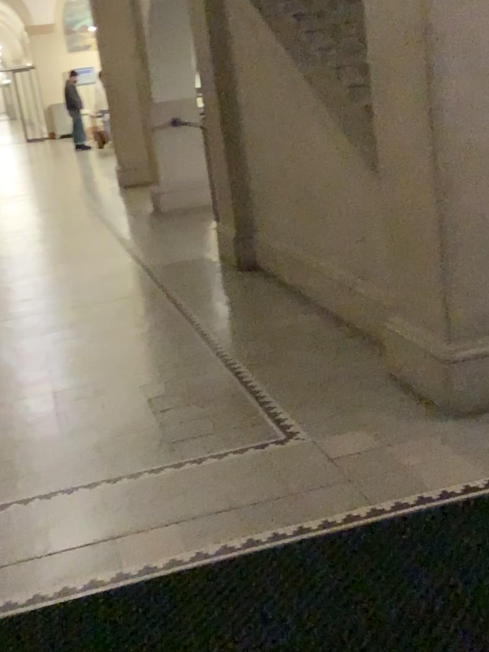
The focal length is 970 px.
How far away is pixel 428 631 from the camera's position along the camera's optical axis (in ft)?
7.75

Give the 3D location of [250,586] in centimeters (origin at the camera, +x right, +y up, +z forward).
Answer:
(2, -72, 268)

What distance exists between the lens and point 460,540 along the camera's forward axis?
109 inches

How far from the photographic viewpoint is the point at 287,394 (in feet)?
13.7

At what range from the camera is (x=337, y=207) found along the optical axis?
16.1 ft

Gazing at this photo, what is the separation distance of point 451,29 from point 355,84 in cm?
125

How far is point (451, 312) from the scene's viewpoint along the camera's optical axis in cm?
358

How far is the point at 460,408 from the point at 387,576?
3.79 ft

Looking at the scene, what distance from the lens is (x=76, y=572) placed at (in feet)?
9.46

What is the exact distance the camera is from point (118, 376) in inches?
186

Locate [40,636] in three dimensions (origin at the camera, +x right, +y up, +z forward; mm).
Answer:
(-539, -821, 2578)

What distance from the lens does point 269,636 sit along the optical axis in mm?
2434

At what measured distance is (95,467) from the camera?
3672 mm

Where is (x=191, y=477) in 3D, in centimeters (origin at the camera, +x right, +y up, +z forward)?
(-19, -54, 346)
